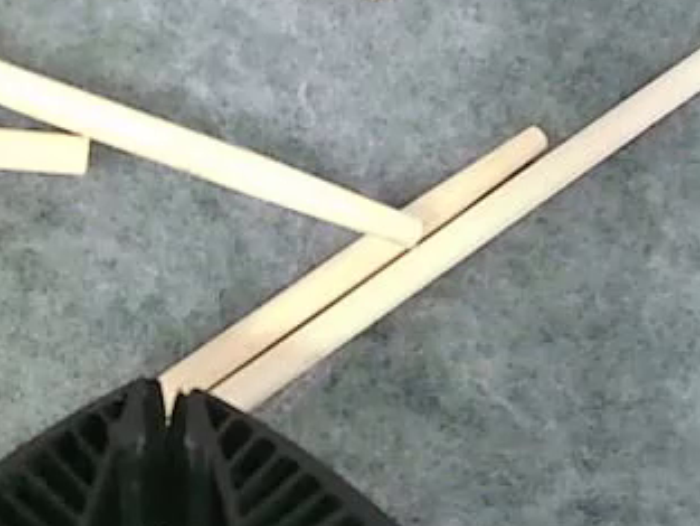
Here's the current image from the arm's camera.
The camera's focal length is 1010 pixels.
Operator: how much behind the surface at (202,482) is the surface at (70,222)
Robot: About 3.0 cm.
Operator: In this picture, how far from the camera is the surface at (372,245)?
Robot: Around 15.4 cm.
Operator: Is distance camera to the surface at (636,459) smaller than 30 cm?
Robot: yep
